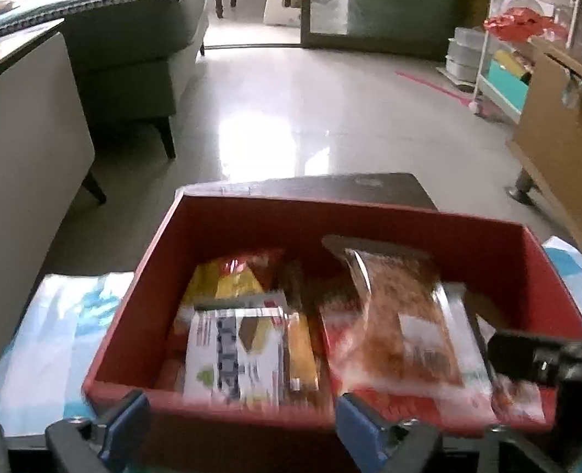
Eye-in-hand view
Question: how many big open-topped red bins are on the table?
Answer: there is one big open-topped red bin on the table.

Question: how far away is the red box located at (348, 230) from the camera in this shot
Answer in mm. Use a full sentence.
Answer: Looking through the camera, the red box located at (348, 230) is about 305 millimeters away.

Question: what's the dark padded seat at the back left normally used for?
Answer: sitting on

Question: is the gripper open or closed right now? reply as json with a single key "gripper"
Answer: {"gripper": "open"}

